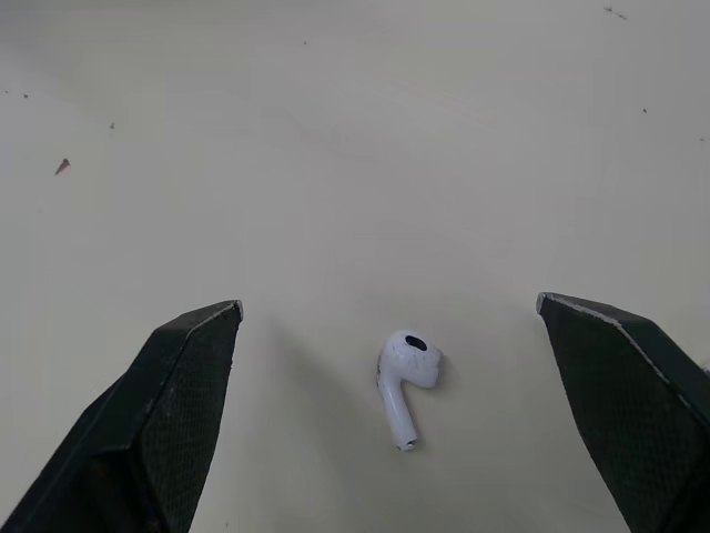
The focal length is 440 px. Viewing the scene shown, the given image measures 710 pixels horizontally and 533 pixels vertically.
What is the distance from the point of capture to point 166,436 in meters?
0.063

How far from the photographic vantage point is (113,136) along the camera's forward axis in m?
0.155

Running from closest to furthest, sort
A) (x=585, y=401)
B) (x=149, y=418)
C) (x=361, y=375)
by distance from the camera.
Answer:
(x=149, y=418)
(x=585, y=401)
(x=361, y=375)

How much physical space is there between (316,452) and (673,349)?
0.078 m

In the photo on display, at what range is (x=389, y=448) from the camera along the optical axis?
0.106m

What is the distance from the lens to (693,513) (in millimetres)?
60

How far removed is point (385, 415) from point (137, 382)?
2.52 inches

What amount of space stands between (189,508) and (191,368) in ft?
0.076

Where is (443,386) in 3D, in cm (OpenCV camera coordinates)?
(2.2, 3.1, 11.0)

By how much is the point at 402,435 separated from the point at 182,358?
0.192ft

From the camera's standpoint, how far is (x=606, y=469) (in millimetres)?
76

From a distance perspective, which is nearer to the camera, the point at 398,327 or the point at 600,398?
the point at 600,398

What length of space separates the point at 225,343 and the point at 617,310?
0.080m

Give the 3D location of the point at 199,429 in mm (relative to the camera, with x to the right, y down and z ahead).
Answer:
(-28, 28, 75)

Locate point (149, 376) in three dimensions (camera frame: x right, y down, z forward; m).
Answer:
(-0.031, 0.017, 0.065)

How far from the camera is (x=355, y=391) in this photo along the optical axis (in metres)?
0.112

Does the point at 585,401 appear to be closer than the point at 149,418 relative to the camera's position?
No

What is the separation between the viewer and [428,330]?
4.54 inches

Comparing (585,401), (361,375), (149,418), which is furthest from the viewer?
(361,375)

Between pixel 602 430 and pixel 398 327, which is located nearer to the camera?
pixel 602 430

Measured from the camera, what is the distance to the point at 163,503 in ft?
0.203

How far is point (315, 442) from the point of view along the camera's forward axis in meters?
0.106

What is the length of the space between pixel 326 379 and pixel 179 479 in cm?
5.0
